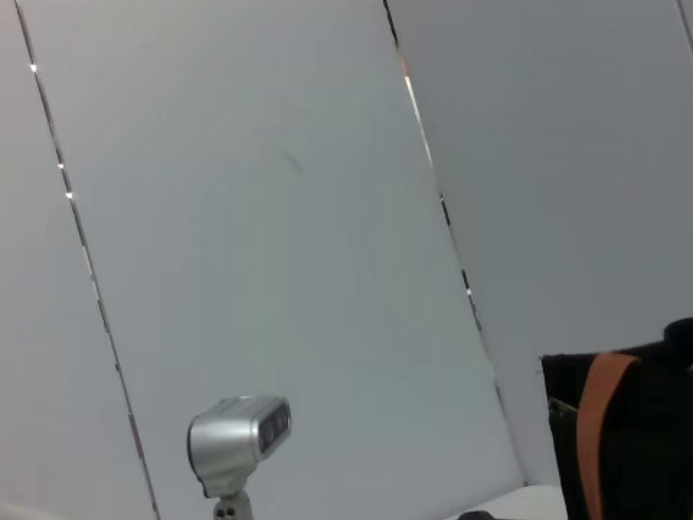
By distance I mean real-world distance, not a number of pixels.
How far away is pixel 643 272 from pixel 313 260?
0.349m

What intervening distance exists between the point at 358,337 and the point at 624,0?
0.440 meters

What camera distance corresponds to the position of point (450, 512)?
0.972 meters

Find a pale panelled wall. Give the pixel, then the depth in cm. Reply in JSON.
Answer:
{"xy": [317, 192], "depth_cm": 95.9}

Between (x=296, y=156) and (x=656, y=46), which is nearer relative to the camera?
(x=656, y=46)

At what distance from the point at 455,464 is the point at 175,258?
387mm

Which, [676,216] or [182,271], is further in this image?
[182,271]

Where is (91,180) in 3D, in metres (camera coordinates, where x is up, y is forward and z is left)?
(0.080, 0.883, 0.256)

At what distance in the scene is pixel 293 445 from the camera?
922 millimetres

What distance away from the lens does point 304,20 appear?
975 millimetres

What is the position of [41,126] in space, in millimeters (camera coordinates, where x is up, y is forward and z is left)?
(133, 873, 303)

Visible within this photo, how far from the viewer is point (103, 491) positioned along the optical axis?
2.818ft

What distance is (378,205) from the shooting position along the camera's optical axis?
98.0cm

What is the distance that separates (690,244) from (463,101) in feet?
1.013

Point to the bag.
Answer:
[672,481]

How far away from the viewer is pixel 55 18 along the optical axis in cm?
88.9

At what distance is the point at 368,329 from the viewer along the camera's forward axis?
3.154ft

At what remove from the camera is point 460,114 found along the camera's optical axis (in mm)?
935
